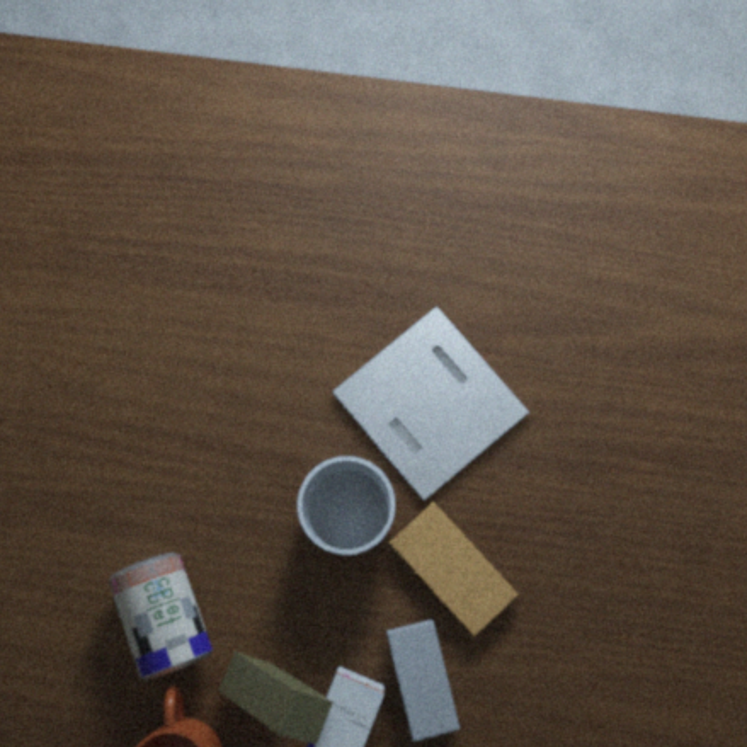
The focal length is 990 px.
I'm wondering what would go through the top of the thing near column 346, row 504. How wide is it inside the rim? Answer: 3.4 inches.
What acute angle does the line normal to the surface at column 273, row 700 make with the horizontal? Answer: 39 deg.
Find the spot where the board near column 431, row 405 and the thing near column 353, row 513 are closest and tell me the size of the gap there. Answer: 0.9 inches.
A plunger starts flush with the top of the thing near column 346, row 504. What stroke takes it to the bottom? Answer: 3.0 inches.
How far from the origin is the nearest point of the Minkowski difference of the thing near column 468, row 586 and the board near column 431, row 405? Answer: 0.3 inches.
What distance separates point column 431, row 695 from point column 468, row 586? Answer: 4.5 inches.
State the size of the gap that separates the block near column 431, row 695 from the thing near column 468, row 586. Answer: 0.8 inches.
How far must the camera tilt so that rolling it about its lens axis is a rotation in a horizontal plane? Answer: 12 deg.
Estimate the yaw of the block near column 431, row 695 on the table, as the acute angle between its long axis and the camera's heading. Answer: 14 deg.
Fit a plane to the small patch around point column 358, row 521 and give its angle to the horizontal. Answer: 0 deg.
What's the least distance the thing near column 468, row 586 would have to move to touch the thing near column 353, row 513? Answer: 0.3 inches.
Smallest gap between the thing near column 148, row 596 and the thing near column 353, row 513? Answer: 5.1 inches.
